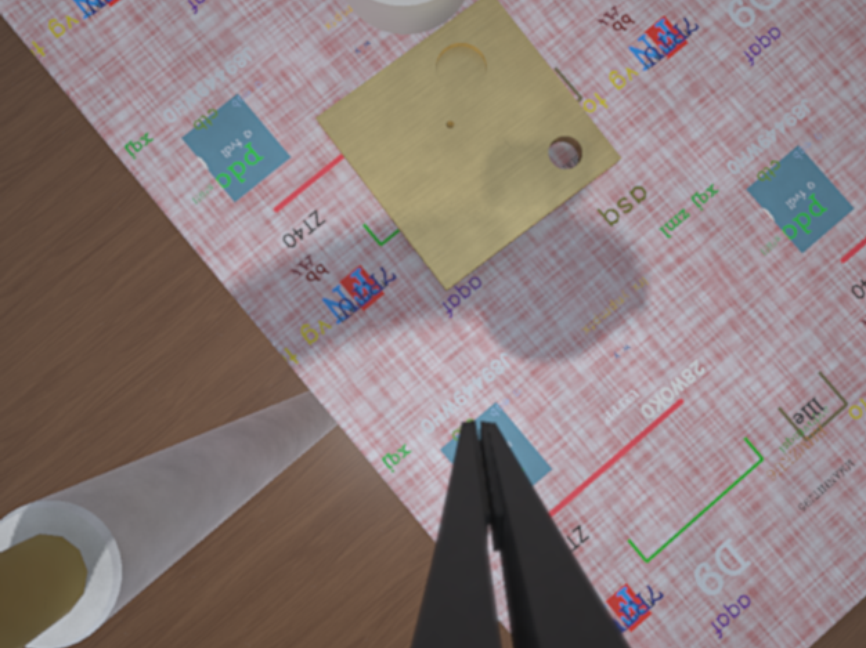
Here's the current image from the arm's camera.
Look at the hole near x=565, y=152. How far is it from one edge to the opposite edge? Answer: Roughly 2.3 centimeters.
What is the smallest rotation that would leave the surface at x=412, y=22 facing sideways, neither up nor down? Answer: Roughly 0°.
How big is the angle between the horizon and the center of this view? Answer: Roughly 88°.
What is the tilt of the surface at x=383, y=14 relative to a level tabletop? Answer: Roughly 90°.
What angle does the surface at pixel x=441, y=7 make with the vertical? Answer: Roughly 0°.
